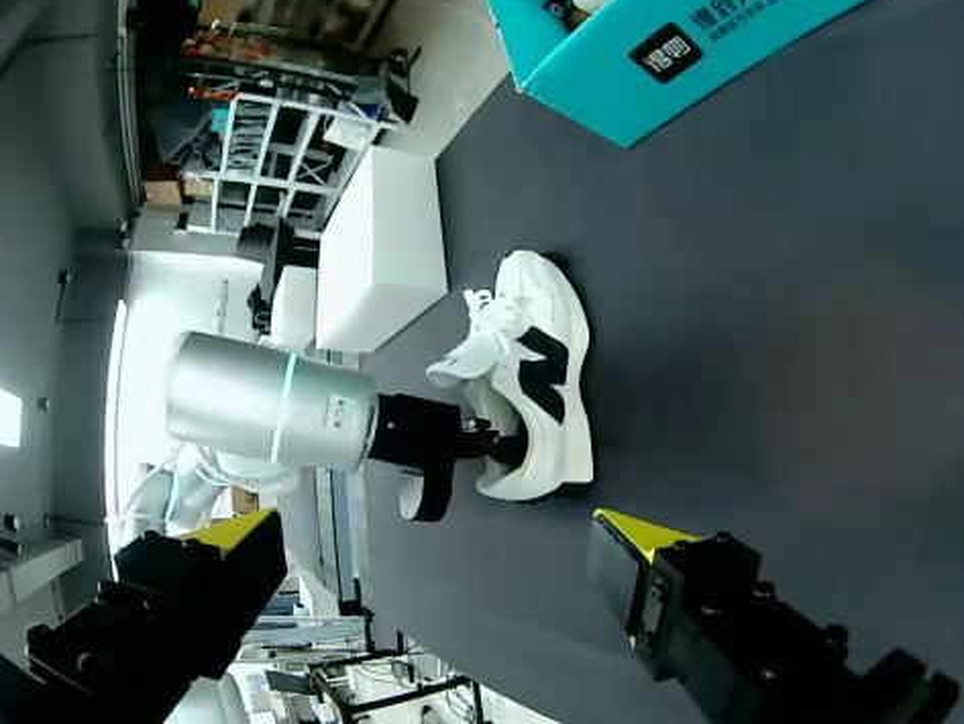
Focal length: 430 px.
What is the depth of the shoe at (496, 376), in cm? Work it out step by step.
Real size ≈ 16.0 cm
Edges: (431, 379), (579, 374)
Size in the image = √((579 − 431)² + (379 − 374)²) = 148 px
Distance = focal length × real size ÷ size in the image = 430 × 16.0 ÷ 148 = 46.5 cm
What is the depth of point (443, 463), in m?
0.383
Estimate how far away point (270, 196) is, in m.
4.296
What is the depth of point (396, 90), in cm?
296.7
